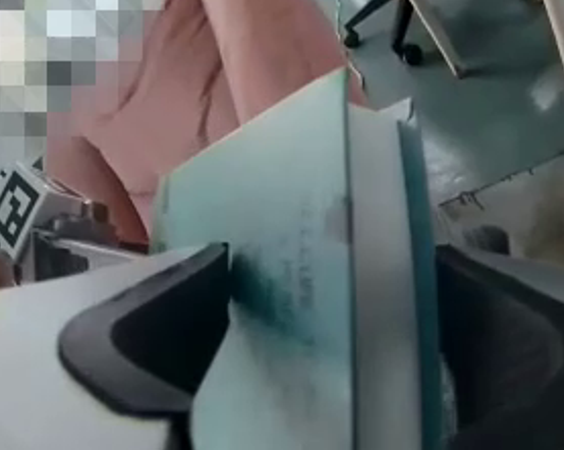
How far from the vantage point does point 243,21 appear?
0.165 metres

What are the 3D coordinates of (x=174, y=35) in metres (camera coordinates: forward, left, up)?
(0.304, 0.135, 0.207)

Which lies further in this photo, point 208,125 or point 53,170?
point 53,170

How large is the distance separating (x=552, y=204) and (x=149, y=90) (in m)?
0.609

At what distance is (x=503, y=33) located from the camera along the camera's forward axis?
502mm

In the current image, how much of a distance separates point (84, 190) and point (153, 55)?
33.2cm

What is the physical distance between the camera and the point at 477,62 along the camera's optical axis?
1.778 feet

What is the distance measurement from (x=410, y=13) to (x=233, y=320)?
0.896 meters

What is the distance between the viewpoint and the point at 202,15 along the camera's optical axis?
0.288m

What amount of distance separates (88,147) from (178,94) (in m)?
0.290

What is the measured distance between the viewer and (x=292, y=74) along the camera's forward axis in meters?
0.158

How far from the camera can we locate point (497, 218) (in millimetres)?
442

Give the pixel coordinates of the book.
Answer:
[304, 361]

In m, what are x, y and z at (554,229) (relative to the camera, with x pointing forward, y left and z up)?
(0.383, -0.407, -0.043)

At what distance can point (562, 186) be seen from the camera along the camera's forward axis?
1.197ft

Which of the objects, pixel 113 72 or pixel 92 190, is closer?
pixel 113 72

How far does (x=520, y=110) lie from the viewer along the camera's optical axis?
438mm
